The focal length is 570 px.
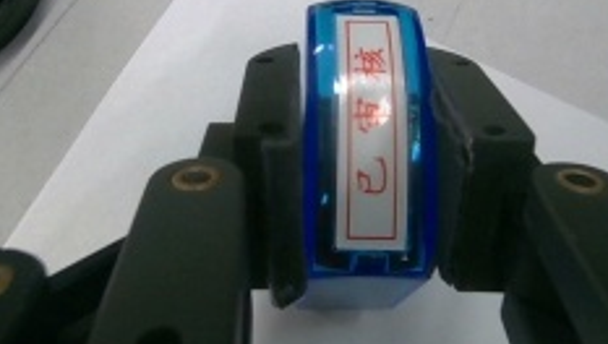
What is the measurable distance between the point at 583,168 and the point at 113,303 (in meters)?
0.064

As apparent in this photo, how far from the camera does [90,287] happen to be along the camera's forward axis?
74mm

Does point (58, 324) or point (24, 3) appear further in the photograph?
point (24, 3)

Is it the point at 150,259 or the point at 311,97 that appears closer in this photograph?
the point at 150,259

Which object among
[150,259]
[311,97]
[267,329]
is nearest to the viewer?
[150,259]

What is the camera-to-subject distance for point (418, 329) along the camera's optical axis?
0.424ft

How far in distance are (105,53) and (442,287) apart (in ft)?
0.331

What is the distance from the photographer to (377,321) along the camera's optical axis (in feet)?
0.423

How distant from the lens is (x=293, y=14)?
0.153 meters

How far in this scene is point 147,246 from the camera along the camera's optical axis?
65mm

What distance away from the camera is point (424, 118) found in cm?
8.5

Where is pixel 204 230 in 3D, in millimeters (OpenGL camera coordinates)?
(-12, -7, -68)

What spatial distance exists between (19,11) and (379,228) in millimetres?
109

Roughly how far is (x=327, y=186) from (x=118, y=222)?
6.5 cm

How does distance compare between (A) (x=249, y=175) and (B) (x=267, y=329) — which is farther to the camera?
(B) (x=267, y=329)

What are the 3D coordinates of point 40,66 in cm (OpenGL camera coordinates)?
(-6.5, 2.6, -14.1)

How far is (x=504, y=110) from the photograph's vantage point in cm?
8.6

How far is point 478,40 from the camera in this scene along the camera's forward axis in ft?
0.514

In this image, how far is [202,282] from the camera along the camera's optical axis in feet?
0.198

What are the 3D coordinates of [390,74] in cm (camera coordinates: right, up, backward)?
(1.3, 1.4, -8.2)

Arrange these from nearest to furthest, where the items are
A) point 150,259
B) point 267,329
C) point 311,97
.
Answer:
point 150,259
point 311,97
point 267,329

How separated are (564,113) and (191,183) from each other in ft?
0.378

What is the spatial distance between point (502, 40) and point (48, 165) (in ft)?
0.405
